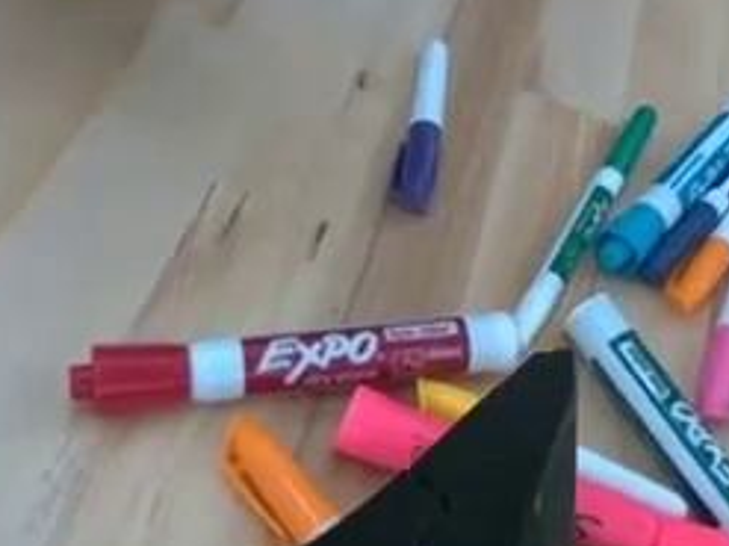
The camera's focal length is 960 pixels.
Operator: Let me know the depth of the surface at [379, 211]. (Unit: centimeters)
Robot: 33.1 centimeters
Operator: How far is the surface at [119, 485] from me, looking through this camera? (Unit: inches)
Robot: 10.3 inches
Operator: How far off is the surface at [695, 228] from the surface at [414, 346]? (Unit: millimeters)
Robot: 126 millimeters
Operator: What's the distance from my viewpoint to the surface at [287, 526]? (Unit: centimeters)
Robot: 25.6 centimeters
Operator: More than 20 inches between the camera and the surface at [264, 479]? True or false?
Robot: False
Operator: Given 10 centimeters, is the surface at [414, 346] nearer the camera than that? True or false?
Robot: False
